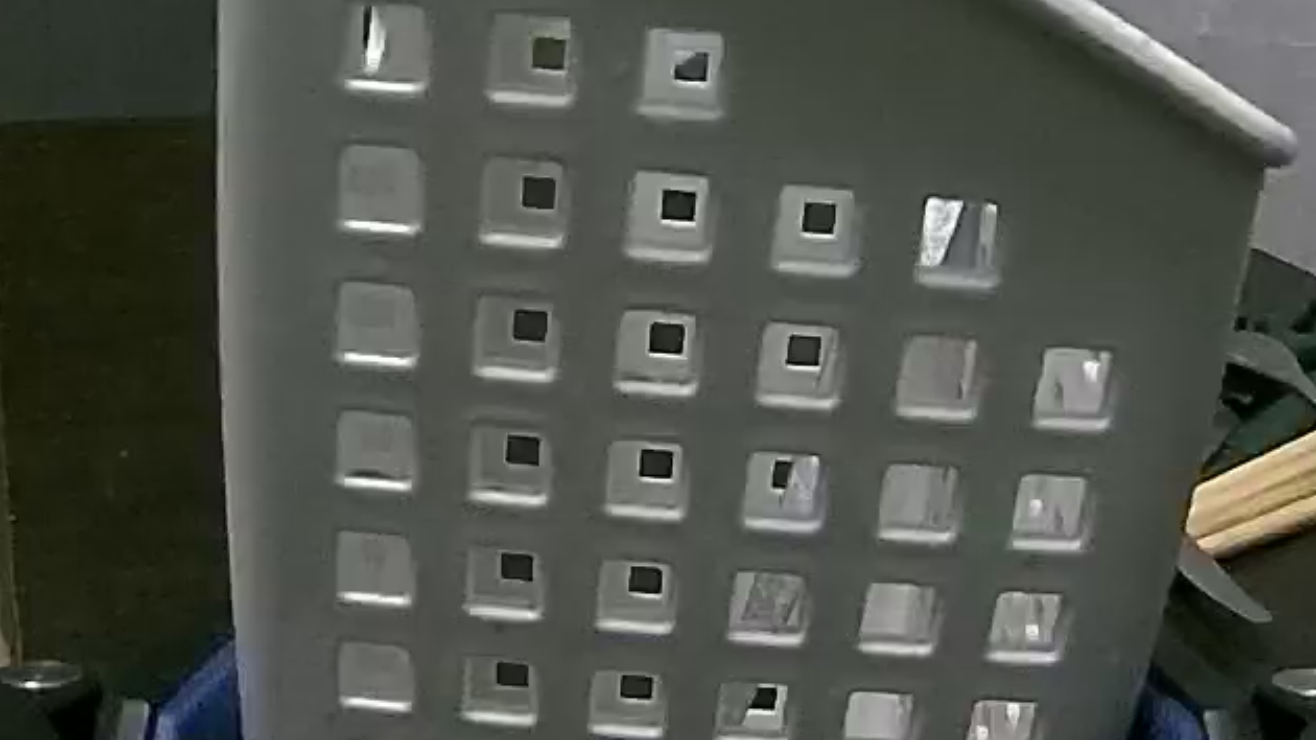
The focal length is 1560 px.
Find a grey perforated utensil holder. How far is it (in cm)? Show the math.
Location: (725, 279)
Edge pixels: (220, 286), (1239, 277)
Apparent size = √((1239 - 220)² + (286 - 277)²) = 1019 px
Physical size ≈ 6.4 cm
Depth = focal length × physical size / apparent size = 1560 × 6.4 / 1019 = 9.8 cm
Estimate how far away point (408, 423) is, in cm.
9.7
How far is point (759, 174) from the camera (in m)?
0.089
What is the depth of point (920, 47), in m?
0.088
